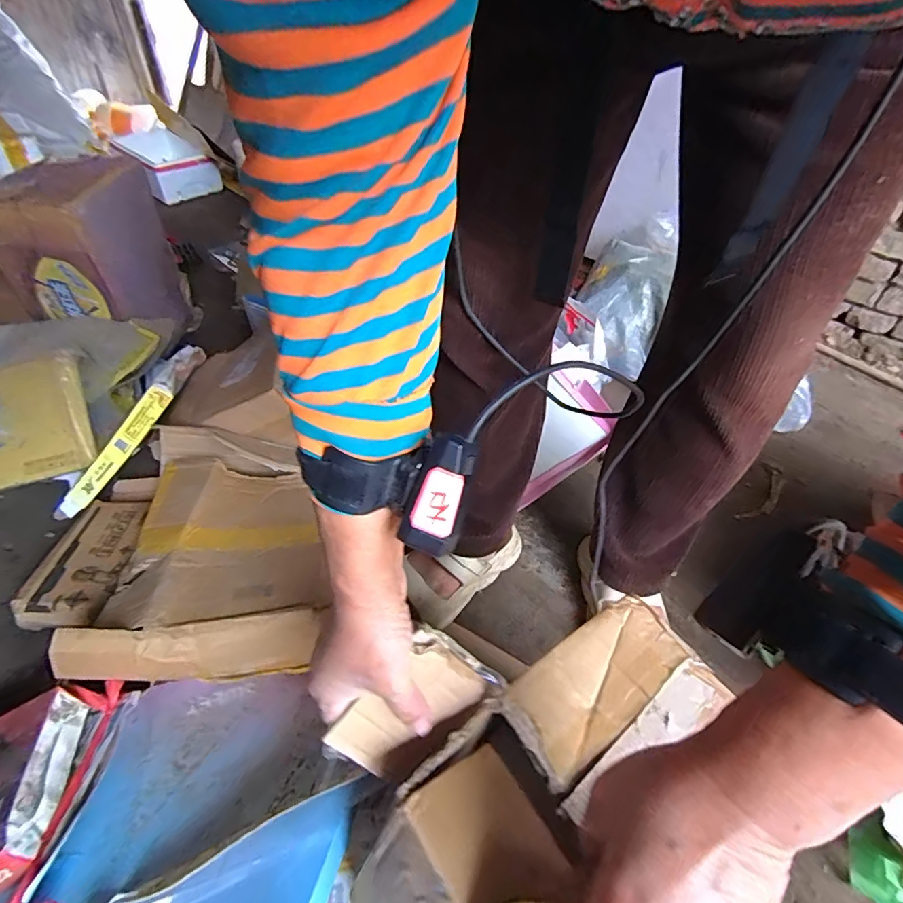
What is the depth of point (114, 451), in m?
0.717
